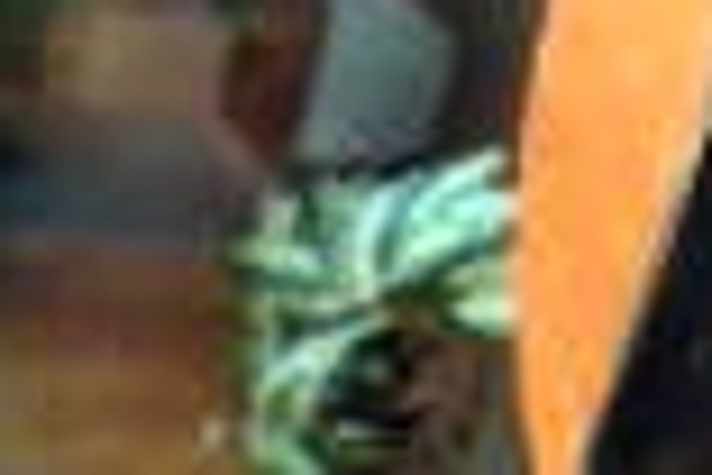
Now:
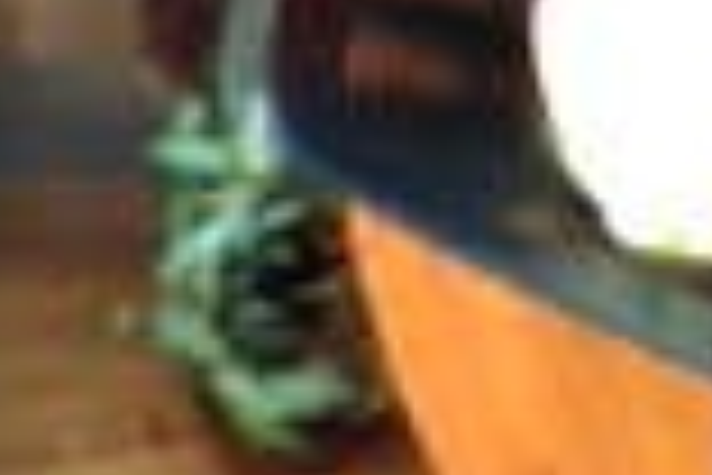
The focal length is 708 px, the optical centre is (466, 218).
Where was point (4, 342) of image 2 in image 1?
[75, 424]
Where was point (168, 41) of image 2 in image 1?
[251, 112]
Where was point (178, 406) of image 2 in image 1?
out of view
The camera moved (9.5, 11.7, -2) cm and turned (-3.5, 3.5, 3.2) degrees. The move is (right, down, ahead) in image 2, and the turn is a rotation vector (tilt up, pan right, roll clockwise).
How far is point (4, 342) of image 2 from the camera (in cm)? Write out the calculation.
Match in image 1: (75, 424)
Lens distortion: too large to triangulate
Depth ≈ 115.9 cm
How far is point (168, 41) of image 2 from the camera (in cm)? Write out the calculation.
Match in image 1: (251, 112)
Lens distortion: too large to triangulate
Depth ≈ 177.4 cm
